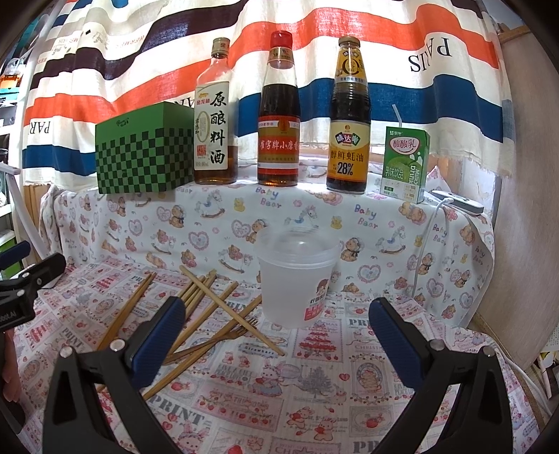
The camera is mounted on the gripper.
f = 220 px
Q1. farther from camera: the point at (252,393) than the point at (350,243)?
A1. Nope

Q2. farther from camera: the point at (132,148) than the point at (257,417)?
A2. Yep

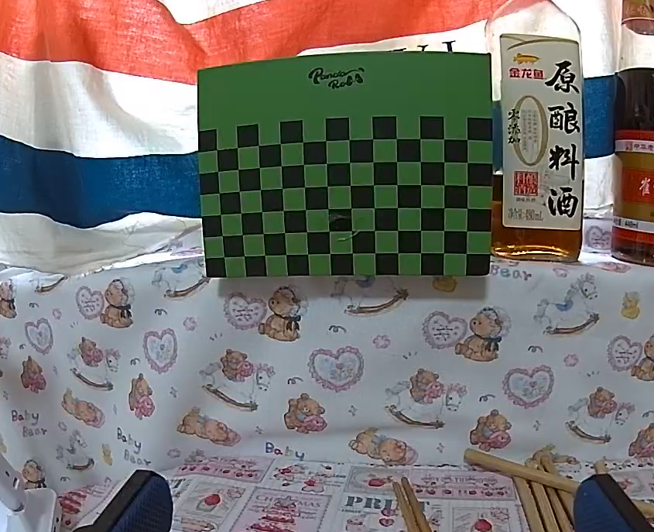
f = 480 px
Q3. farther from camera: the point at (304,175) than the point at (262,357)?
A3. Nope

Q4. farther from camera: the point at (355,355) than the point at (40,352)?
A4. Nope

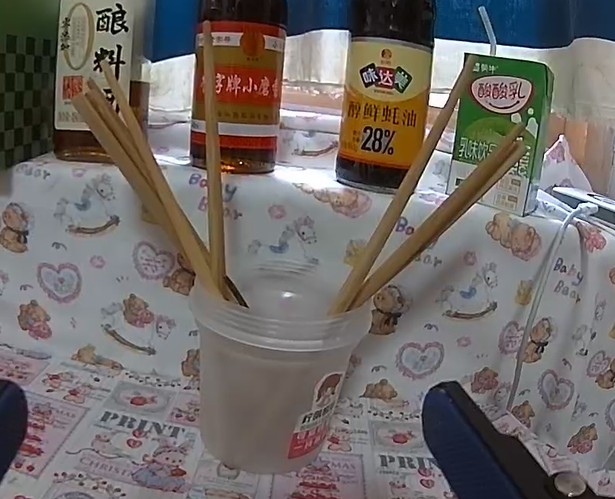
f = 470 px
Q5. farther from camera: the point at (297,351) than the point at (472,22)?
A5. Nope

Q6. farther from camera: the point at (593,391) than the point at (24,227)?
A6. Yep

